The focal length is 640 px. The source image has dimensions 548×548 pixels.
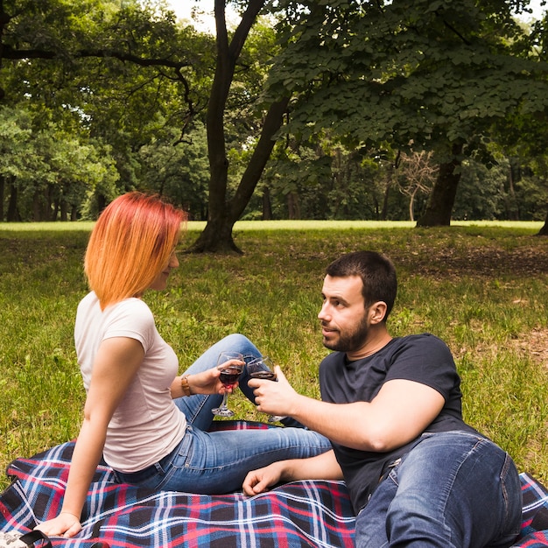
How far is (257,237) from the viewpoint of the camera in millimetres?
20812

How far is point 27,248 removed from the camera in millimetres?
16750

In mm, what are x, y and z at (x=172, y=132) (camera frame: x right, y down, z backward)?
(-6122, -8487, -38375)

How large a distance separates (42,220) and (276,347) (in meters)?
58.9

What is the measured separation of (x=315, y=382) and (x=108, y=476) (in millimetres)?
2651

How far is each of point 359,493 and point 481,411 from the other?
2.29 metres

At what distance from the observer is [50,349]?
651 cm

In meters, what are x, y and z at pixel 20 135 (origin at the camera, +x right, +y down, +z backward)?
(-13.29, -7.28, -33.53)

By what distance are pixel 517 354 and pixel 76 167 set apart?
36396 mm

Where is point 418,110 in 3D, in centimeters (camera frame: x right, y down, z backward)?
(227, -256, -1001)

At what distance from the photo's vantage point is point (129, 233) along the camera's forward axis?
2.94 meters

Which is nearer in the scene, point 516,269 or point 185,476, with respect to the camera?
point 185,476

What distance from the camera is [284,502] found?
317 cm

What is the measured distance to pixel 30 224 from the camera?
1505 inches

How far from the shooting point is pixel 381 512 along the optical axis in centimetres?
269

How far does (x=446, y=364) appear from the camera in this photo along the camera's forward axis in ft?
9.49

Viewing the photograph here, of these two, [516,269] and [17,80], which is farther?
[17,80]

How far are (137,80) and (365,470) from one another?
63.0 feet

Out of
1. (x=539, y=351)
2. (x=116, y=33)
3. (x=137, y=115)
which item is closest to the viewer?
(x=539, y=351)

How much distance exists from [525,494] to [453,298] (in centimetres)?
566

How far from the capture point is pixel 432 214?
2480 cm

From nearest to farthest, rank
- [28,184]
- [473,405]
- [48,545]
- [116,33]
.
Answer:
[48,545], [473,405], [116,33], [28,184]

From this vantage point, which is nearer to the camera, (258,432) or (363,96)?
(258,432)
